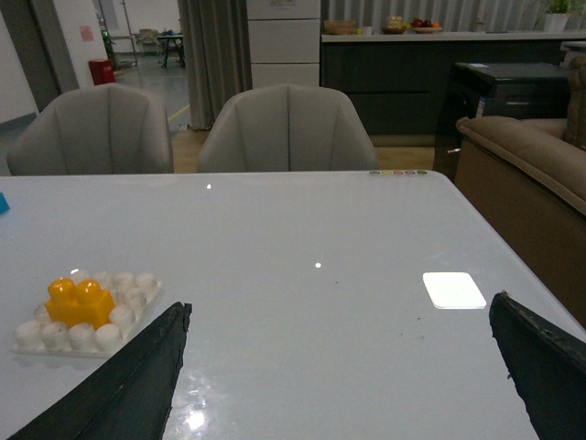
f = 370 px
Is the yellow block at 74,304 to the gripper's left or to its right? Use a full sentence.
The side of the gripper that the yellow block at 74,304 is on is the left.
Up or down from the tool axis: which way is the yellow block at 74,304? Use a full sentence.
In the tool frame, pointing straight at the yellow block at 74,304 requires the gripper to move down.
